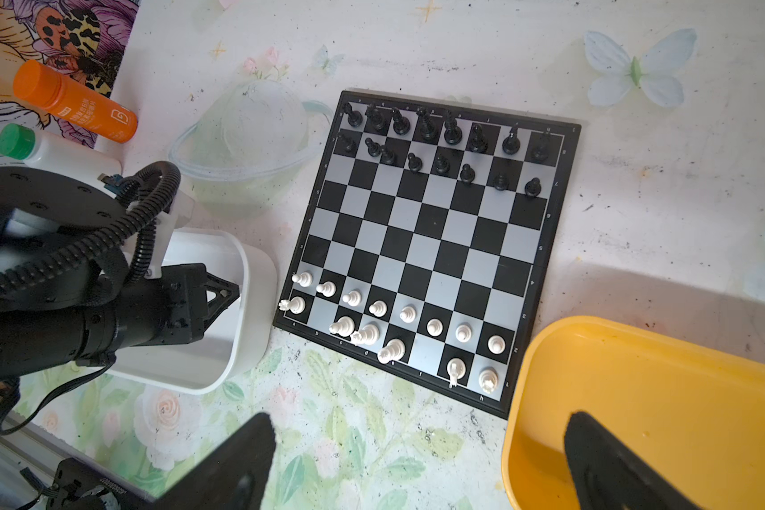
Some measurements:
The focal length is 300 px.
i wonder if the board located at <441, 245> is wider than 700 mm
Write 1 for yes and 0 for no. 0
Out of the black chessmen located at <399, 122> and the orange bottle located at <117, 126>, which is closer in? black chessmen
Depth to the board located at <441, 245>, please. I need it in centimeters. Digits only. 32.4
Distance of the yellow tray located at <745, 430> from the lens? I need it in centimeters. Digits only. 25.5
